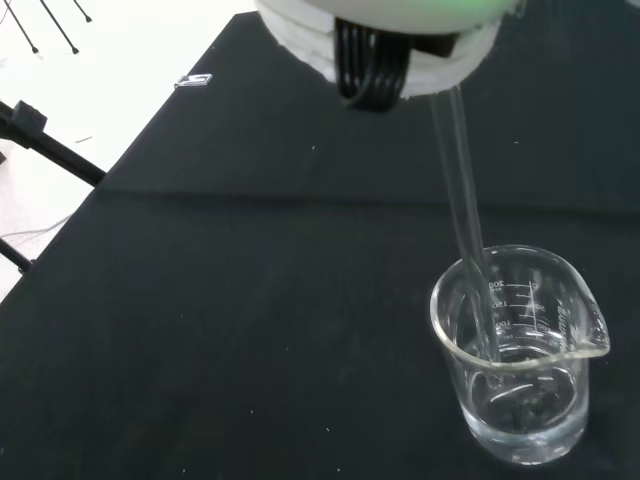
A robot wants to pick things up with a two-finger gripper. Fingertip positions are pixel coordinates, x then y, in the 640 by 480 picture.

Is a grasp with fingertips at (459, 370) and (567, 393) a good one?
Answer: No

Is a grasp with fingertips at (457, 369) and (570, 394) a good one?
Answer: No

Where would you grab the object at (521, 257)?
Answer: [[419, 345], [620, 331]]

